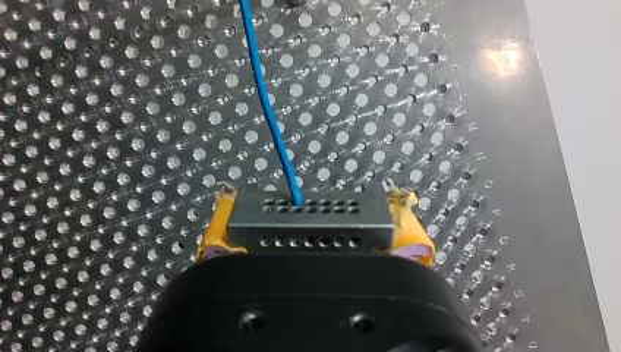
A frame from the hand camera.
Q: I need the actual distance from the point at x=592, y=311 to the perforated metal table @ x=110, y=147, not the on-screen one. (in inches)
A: 14.7 inches
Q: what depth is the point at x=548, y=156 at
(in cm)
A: 31.1 centimeters
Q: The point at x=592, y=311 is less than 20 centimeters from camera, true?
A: no
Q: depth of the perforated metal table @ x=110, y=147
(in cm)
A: 32.0 centimeters
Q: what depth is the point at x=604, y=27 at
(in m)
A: 0.302 meters
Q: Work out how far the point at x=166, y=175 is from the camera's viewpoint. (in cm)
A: 32.0 centimeters
